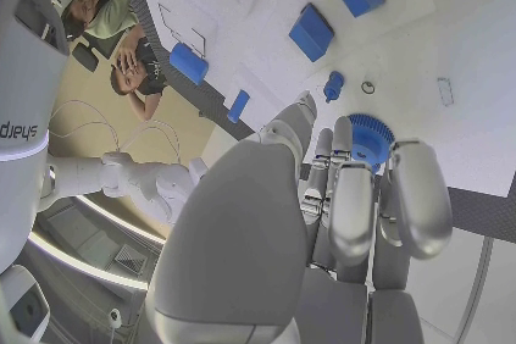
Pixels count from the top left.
the blue block at (x=310, y=33)/the blue gear at (x=371, y=138) farther from lens: the blue gear
the blue block at (x=310, y=33) width, estimated: 2 cm
